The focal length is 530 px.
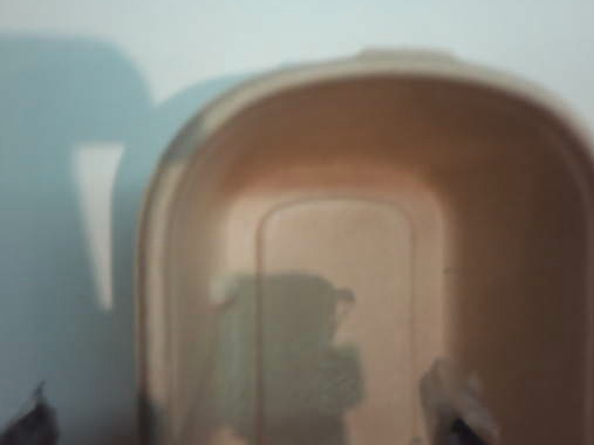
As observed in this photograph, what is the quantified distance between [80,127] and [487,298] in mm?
130

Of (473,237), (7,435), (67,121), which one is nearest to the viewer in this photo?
(7,435)

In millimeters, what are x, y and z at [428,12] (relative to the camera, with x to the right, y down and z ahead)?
(42, -67, 169)

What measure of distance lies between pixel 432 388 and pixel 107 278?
106 millimetres

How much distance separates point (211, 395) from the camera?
155 millimetres

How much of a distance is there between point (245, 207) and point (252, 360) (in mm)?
45

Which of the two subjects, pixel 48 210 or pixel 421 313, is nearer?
pixel 48 210

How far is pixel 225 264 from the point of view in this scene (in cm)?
15.4

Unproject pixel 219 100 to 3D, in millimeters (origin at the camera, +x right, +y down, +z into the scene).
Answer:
(-21, -33, 142)

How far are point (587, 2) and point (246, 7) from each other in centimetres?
11.9

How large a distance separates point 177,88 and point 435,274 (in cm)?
9.8

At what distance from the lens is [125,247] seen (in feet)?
0.494

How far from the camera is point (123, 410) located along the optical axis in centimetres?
15.3

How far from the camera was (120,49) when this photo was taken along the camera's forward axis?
147 mm

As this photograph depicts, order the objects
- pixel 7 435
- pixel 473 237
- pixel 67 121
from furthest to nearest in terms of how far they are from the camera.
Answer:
pixel 473 237
pixel 67 121
pixel 7 435

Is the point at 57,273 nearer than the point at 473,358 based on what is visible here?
Yes

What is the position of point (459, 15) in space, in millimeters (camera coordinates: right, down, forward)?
(53, -67, 172)

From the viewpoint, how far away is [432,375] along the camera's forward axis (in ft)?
0.565

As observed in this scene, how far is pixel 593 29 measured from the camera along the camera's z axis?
0.184 m

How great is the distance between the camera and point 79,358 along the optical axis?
0.149 meters

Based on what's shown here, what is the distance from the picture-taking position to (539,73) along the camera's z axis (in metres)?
0.180

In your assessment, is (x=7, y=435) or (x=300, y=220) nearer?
(x=7, y=435)
